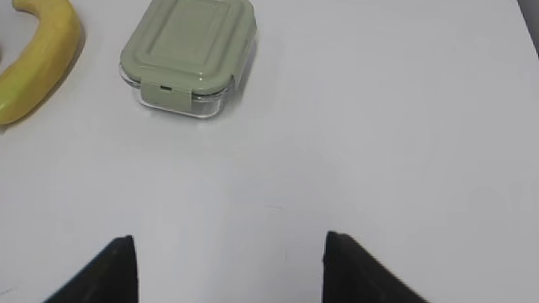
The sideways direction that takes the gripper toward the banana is left.
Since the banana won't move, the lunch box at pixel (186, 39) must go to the left in the image to meet it.
